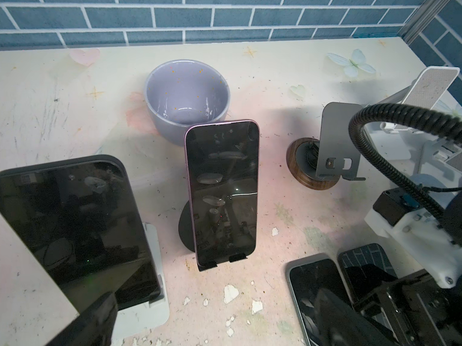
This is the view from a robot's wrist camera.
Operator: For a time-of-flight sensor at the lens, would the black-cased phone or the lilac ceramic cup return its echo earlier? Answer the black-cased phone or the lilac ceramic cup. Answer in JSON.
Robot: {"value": "the black-cased phone"}
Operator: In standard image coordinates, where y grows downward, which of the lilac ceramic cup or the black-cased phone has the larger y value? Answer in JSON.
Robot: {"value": "the black-cased phone"}
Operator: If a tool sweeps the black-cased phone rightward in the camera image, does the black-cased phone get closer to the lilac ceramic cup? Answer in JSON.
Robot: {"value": "yes"}
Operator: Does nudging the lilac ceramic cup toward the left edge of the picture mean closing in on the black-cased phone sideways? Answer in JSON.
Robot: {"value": "yes"}
